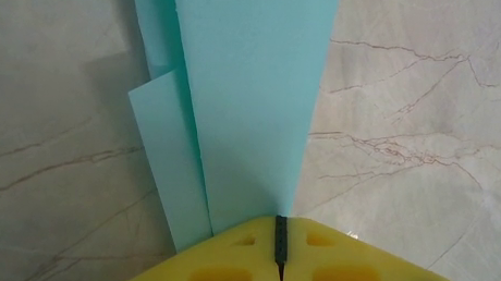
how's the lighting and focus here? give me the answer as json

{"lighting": "dim and soft, with a small bright reflection near the bottom", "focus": "a bit soft"}

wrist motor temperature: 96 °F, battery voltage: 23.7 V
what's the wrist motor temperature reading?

the wrist motor is at 96 °F.

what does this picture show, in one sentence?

it's a view of overlapping light turquoise strips on a veined, marble-like surface, with a yellow and black gripper-like part at the bottom.

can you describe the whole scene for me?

a few pale turquoise strips that look like paper or card lie on a greyish marble-look surface with reddish-brown veins. a yellow part with a small black piece in the middle, probably the gripper, pokes in from the bottom edge. the strips overlap each other on the left side.

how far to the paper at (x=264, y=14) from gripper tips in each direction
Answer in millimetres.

left by 3 / up by 48 / forward by 11

